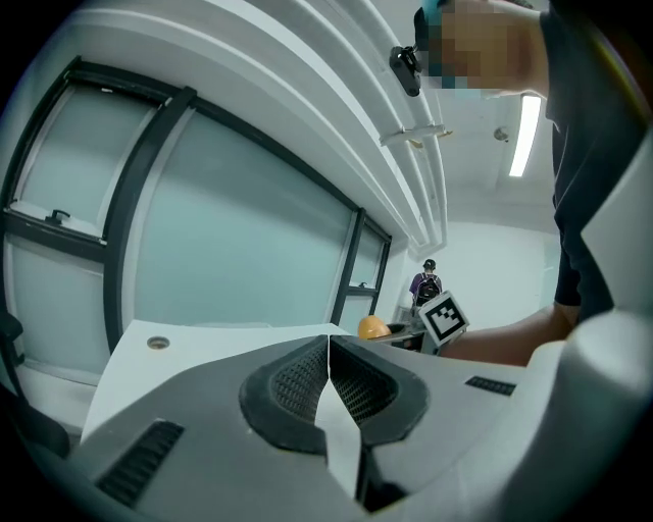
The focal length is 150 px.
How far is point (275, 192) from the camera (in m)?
1.02
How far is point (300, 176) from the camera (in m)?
1.14
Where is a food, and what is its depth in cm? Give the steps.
Pixel: (373, 327)
Opposite edges: (358, 327), (387, 327)
Apparent span = 387 − 358 = 29 px
Actual span ≈ 5.9 cm
Distance from the camera = focal length × actual span ÷ apparent span = 150 × 5.9 ÷ 29 = 30.5 cm
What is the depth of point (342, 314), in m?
1.81
